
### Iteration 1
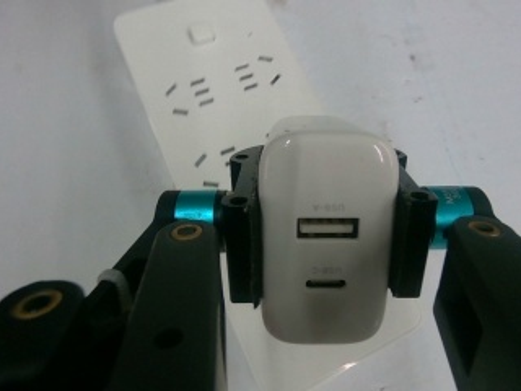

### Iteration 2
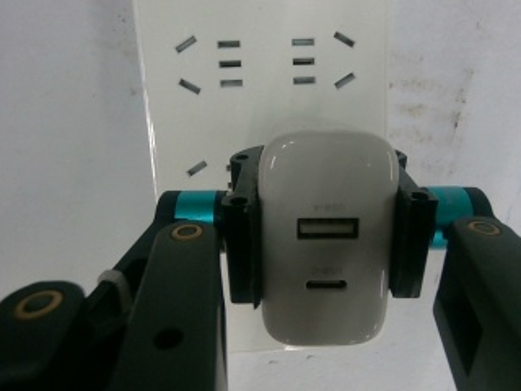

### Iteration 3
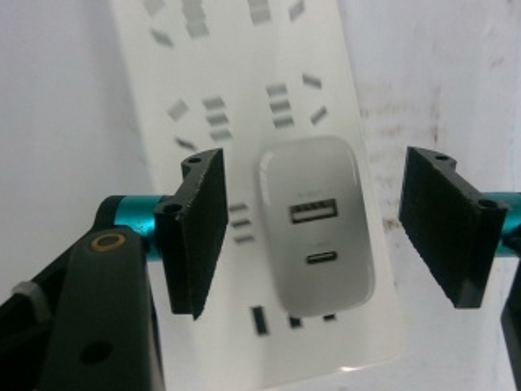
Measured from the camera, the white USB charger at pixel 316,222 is 140 mm away.
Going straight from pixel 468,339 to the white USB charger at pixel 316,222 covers 106 mm.
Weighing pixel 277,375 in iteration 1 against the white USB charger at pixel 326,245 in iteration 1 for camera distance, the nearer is the white USB charger at pixel 326,245 in iteration 1.
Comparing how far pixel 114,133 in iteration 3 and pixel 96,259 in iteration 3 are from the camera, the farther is pixel 114,133 in iteration 3.
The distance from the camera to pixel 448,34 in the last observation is 162 mm.
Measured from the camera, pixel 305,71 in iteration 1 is 230 mm away.
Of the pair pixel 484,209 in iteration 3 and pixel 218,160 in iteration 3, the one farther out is pixel 218,160 in iteration 3.
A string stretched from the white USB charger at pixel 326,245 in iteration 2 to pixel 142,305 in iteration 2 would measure 45 mm.
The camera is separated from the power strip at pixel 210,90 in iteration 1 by 190 mm.
